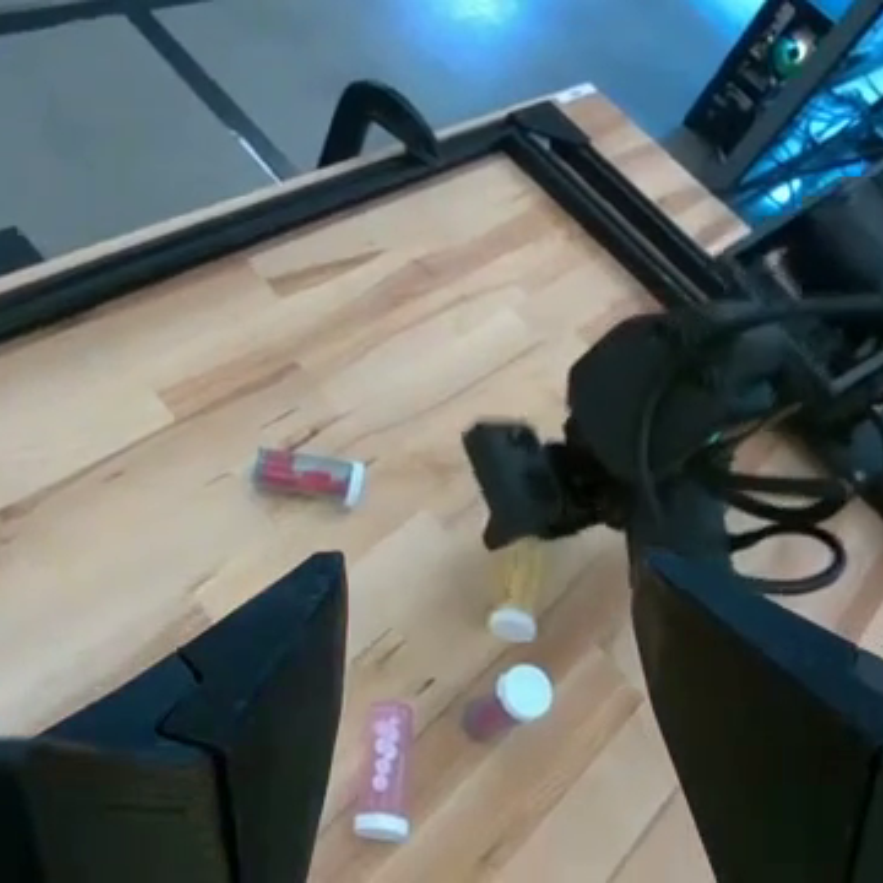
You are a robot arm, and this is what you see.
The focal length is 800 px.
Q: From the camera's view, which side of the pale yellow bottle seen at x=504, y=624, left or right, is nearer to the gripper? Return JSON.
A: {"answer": "left"}
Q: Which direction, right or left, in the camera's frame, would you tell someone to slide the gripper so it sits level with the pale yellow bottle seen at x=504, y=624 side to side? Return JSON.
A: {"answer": "right"}
